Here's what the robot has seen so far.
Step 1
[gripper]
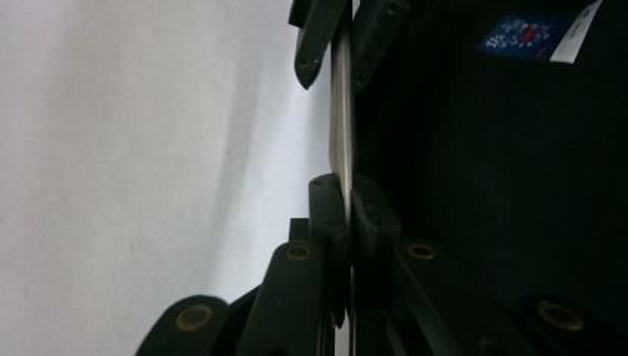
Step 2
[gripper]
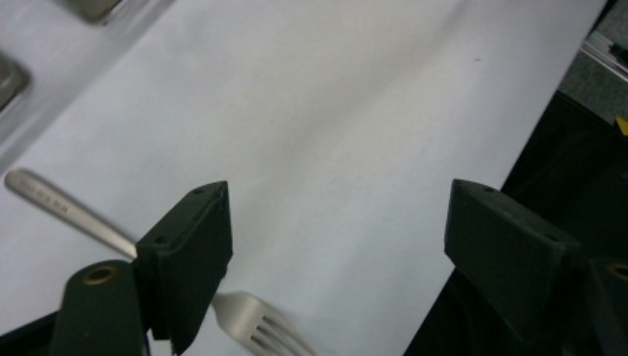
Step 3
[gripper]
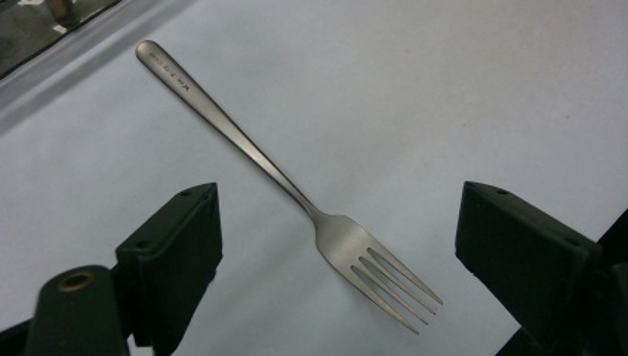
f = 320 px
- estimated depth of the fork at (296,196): 0.16 meters
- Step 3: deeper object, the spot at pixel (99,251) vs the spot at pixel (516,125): the spot at pixel (516,125)
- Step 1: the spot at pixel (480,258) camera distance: 0.19 meters
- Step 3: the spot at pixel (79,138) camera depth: 0.16 meters
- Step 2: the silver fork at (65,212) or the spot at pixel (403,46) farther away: the spot at pixel (403,46)
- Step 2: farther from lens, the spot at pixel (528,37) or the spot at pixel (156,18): the spot at pixel (528,37)
